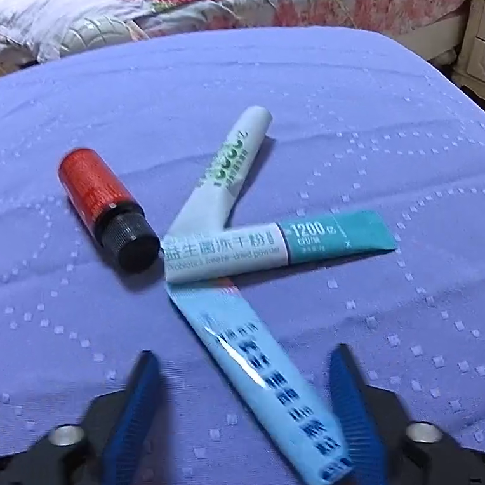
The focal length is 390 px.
Q: Taking the black cap at (130, 240) as the fixed target, in which direction, right or left, must the white tube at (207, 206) travel within the frame?
A: Left.
Q: Is the black cap at (130, 240) narrow enough to be grasped by fingers that can open only to 3 cm?
A: Yes.
